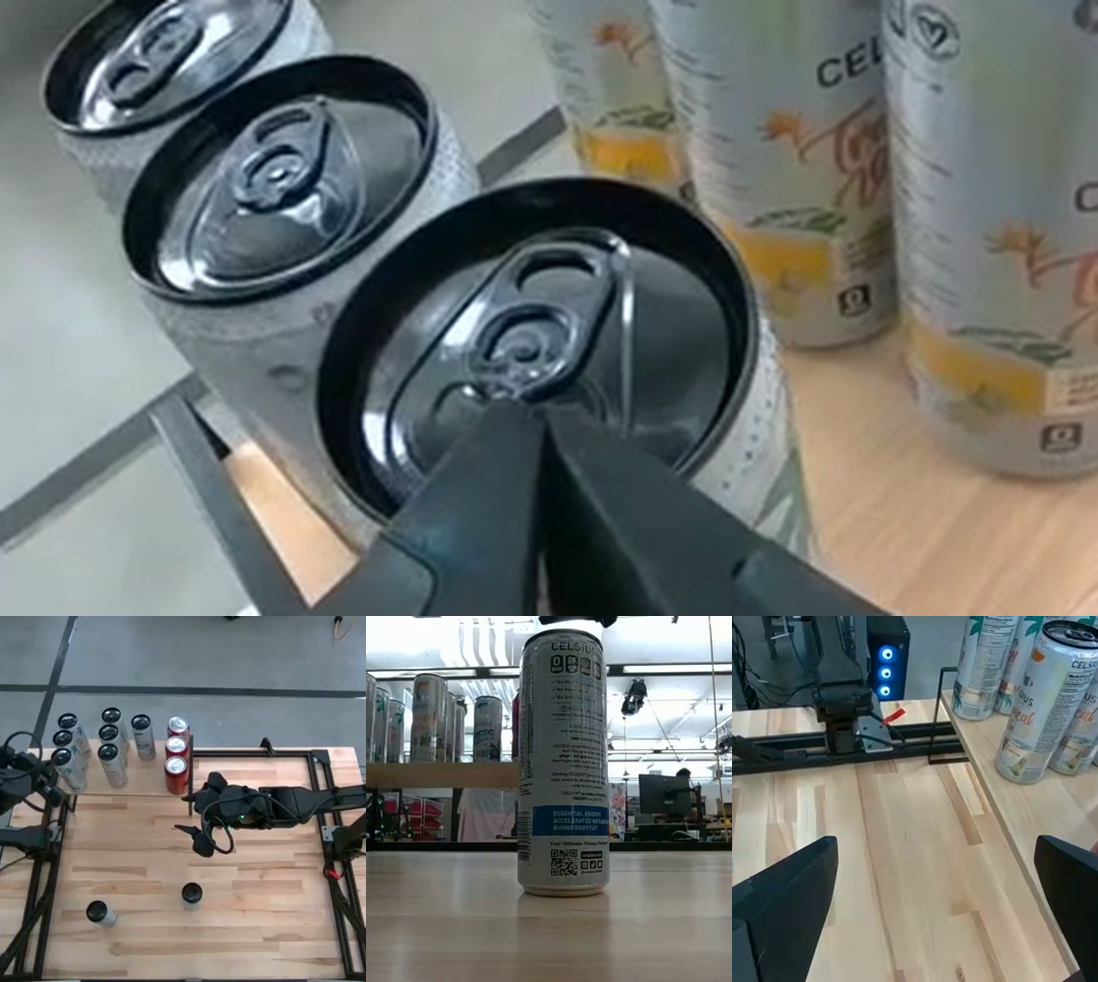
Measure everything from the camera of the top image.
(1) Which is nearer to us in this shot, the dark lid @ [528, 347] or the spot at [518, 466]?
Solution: The spot at [518, 466].
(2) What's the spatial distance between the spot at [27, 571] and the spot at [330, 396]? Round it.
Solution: 171 centimeters.
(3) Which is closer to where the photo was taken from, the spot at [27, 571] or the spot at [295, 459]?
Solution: The spot at [295, 459].
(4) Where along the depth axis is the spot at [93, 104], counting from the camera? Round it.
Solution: 19 centimeters.
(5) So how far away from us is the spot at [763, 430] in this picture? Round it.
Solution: 12 centimeters.
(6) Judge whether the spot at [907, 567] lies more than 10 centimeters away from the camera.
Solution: Yes.
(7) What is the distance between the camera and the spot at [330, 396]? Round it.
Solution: 13 centimeters.
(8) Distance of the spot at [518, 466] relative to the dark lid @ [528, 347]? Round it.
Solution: 4 centimeters.
